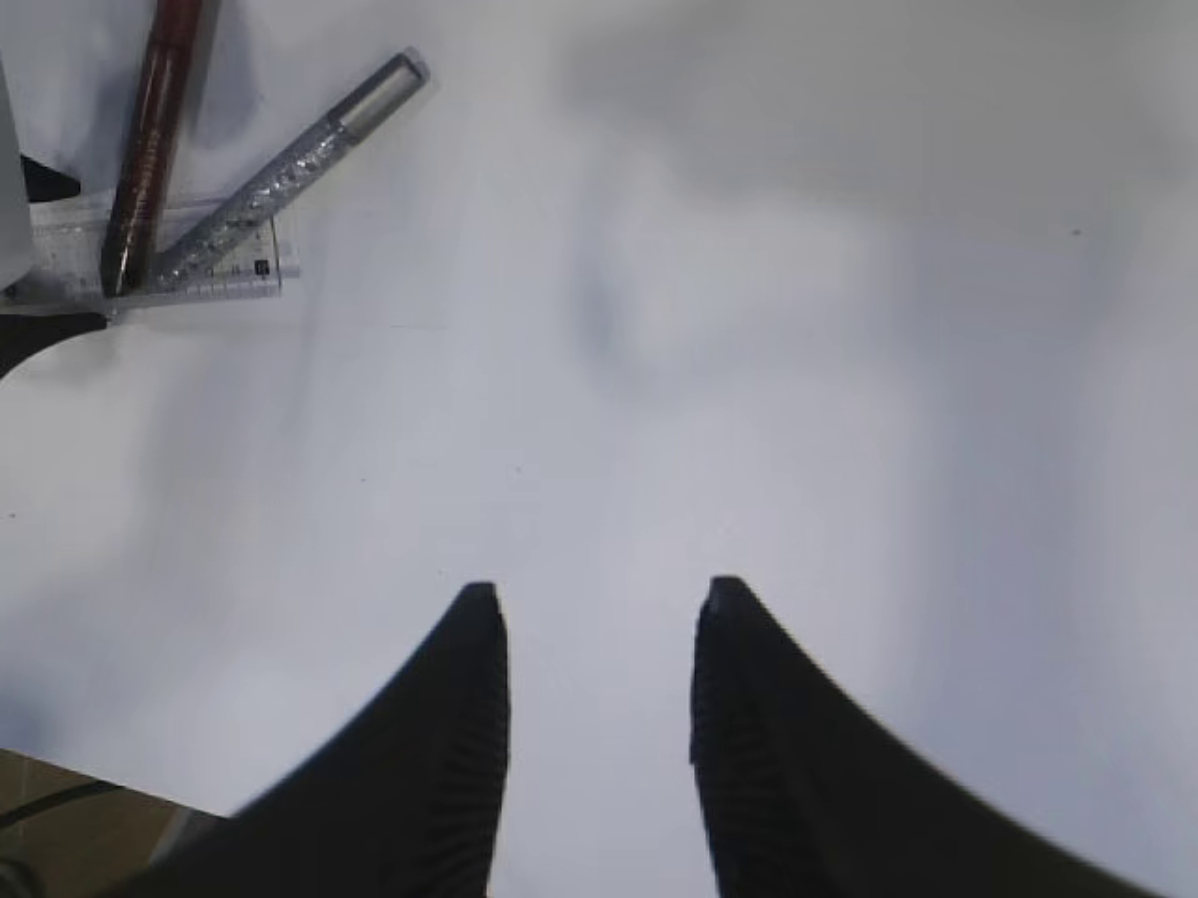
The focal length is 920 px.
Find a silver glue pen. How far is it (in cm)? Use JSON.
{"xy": [394, 85], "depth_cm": 30.6}
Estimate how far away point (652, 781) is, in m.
0.332
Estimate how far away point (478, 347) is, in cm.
32.3
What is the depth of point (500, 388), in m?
0.323
